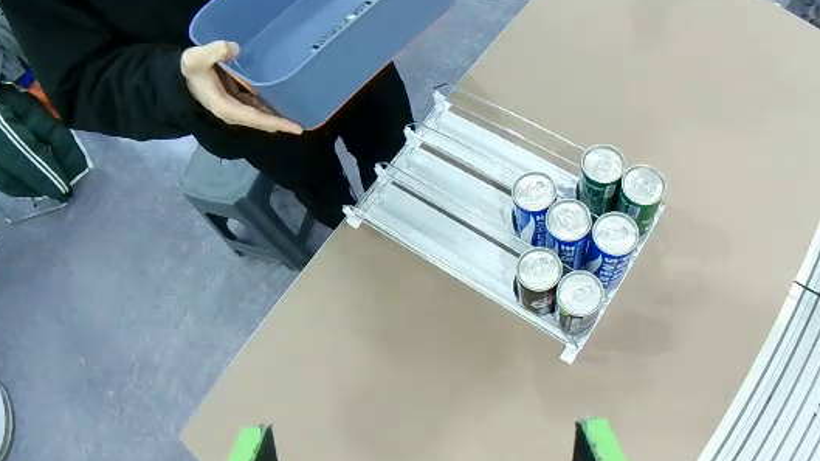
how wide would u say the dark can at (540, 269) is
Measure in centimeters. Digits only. 4.5
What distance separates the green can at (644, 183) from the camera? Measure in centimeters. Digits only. 60.1
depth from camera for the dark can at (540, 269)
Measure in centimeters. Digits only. 61.2
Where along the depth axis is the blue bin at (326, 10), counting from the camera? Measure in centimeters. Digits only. 65.1
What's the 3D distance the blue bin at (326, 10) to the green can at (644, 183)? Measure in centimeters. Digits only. 44.3
